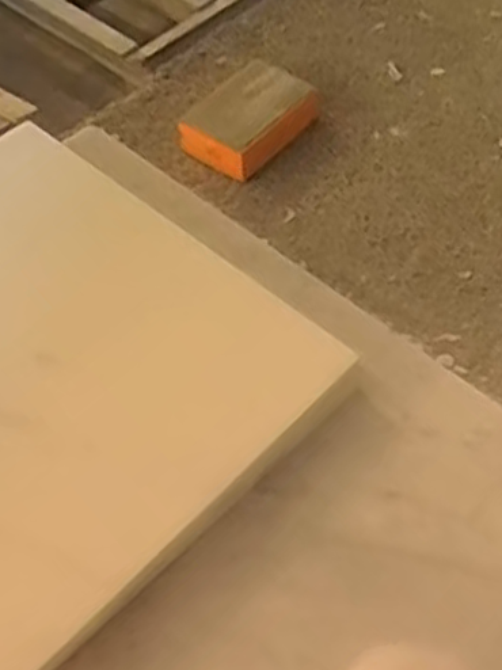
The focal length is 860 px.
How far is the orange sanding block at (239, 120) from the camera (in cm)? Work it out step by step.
Edges: (199, 162), (296, 76)
True span ~ 9.5 cm
Span in pixels = sqrt((296 - 199)**2 + (162 - 76)**2) = 130 px
Depth = focal length * true span / span in pixels = 860 * 9.5 / 130 = 62.8 cm
